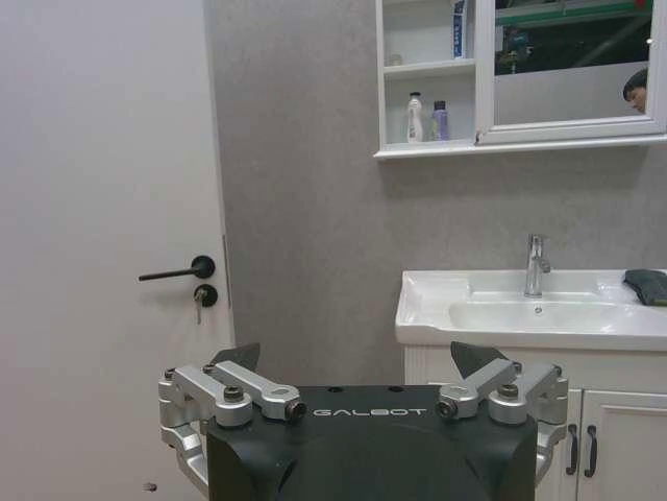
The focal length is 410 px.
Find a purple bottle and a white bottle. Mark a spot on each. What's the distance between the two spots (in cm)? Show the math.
Purple bottle: at (441, 130), depth ≈ 122.4 cm
White bottle: at (415, 130), depth ≈ 121.4 cm
Difference in the image plane ≈ 8.1 cm
Depth difference = 122.4 - 121.4 = 1.0 cm
Distance = sqrt(difference in the image plane^2 + depth difference^2) = sqrt(8.1^2 + 1.0^2) = 8.2 cm
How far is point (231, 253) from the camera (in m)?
1.433
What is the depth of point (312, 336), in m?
1.478
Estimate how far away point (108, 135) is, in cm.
85.2
